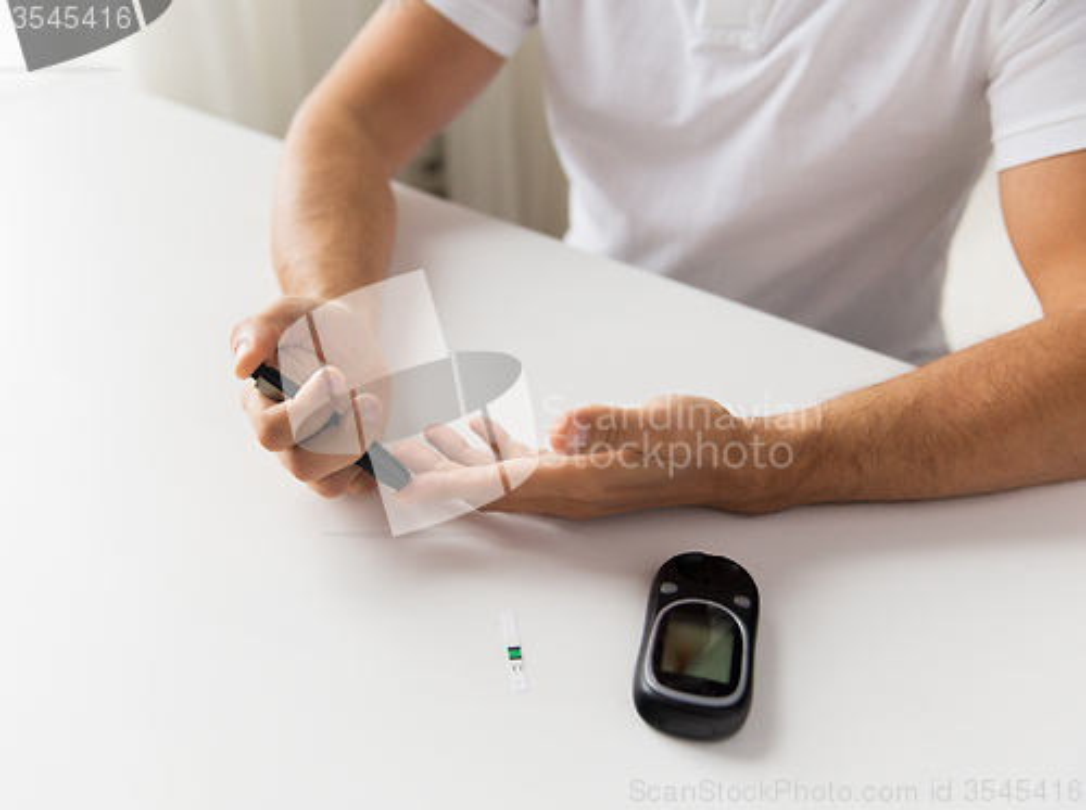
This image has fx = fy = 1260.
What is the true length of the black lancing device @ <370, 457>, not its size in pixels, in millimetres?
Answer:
99 mm.
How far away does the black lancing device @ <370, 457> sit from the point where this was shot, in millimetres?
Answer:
658 mm.
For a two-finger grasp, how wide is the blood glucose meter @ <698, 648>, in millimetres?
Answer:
52 mm.
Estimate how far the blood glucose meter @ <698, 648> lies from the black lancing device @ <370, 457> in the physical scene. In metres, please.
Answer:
0.198 m.
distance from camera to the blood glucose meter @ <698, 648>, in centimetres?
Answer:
58.3 cm.
